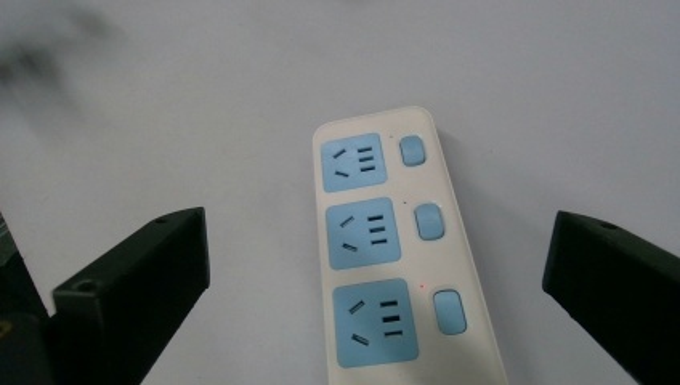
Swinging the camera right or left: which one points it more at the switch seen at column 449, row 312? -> Right.
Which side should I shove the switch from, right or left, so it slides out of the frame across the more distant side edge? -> Right.
